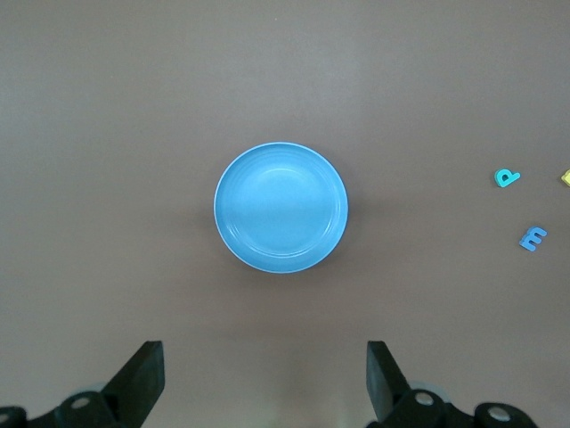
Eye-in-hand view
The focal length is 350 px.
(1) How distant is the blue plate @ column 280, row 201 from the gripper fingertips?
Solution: 367 millimetres.
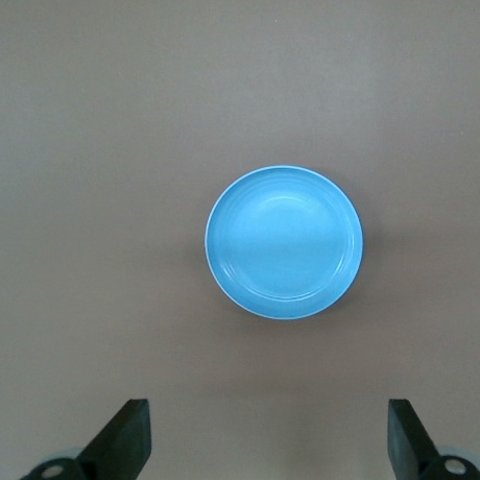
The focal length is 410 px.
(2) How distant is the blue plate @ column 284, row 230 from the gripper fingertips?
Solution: 365 millimetres.
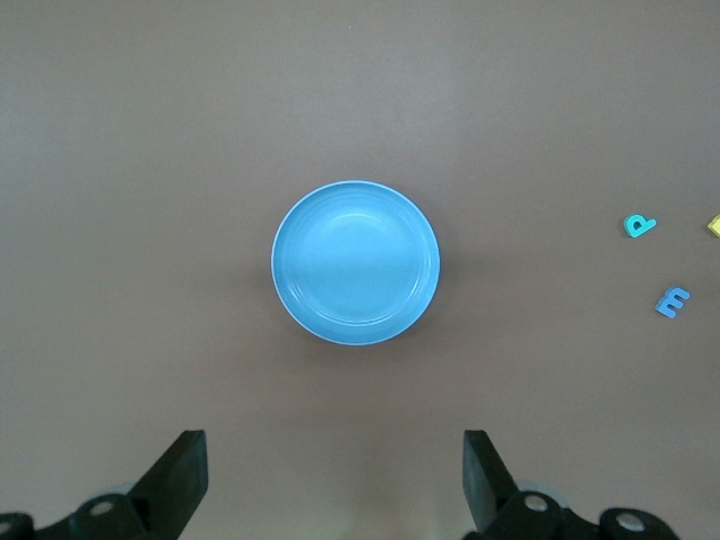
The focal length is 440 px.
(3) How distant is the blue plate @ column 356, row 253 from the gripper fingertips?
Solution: 370 millimetres.
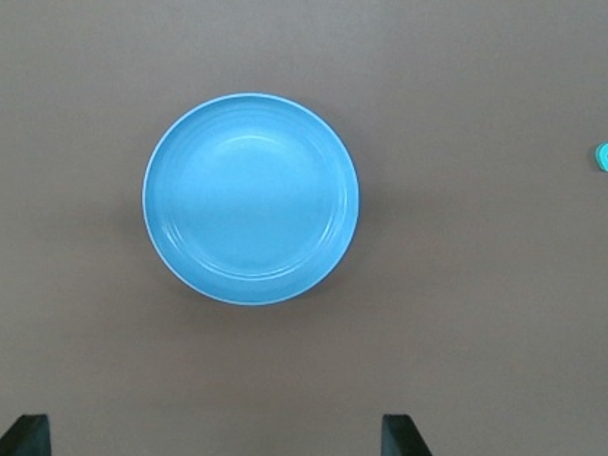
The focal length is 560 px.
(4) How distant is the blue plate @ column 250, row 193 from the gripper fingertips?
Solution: 372 millimetres.
